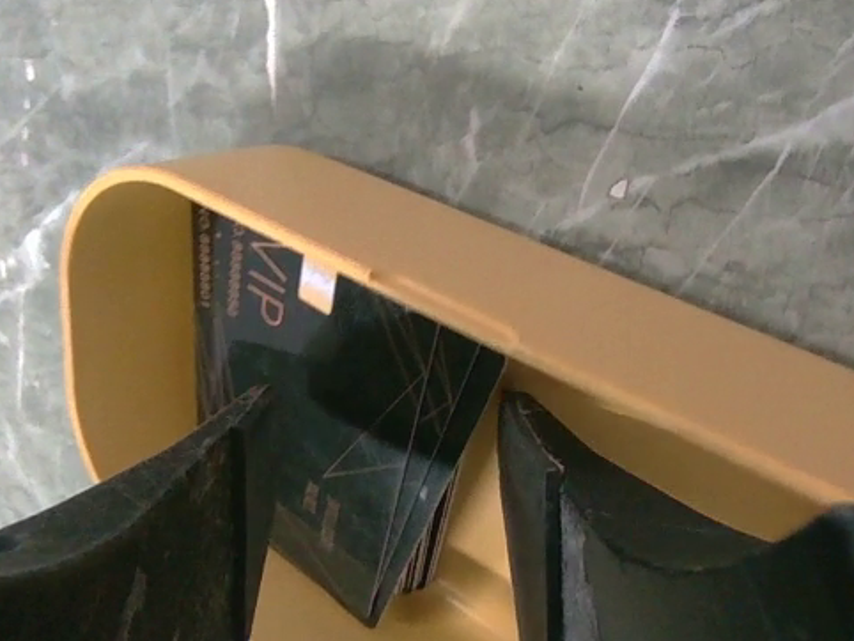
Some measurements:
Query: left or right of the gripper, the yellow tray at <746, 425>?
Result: Right, as far as I can tell.
